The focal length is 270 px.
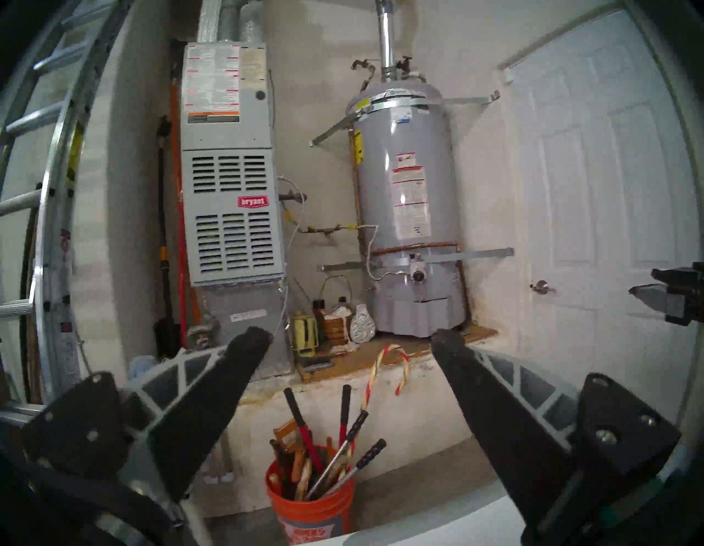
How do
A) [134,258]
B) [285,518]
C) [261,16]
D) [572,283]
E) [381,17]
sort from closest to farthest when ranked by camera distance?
[285,518]
[134,258]
[572,283]
[261,16]
[381,17]

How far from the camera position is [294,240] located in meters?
1.782

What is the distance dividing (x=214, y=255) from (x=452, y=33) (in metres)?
1.966

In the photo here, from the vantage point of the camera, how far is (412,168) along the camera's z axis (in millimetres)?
1395

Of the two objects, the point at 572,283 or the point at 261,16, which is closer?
the point at 572,283

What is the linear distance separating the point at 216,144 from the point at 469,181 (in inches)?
54.26

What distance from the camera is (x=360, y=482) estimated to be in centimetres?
119.4

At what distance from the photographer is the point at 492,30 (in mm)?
1191

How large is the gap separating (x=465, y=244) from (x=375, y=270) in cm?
62.3

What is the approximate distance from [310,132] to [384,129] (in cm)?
65.0

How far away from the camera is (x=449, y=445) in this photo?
138.0 cm

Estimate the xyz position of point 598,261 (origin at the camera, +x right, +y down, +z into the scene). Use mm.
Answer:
(1044, -47, 977)

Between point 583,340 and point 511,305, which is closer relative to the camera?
point 583,340

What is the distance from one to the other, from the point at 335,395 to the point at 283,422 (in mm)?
240

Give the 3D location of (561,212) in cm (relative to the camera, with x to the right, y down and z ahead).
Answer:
(96.6, -27.6, 110.7)

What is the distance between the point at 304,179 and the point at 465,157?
3.461 feet

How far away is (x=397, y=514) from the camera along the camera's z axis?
3.251ft

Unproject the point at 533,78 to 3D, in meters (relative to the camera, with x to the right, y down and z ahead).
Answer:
(0.895, -0.950, 1.094)

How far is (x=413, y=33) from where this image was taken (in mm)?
1831

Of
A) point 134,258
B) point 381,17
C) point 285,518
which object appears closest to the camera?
point 285,518

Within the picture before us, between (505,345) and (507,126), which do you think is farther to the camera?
(505,345)

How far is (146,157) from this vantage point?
1177 millimetres

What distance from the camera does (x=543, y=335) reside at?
1.261 metres
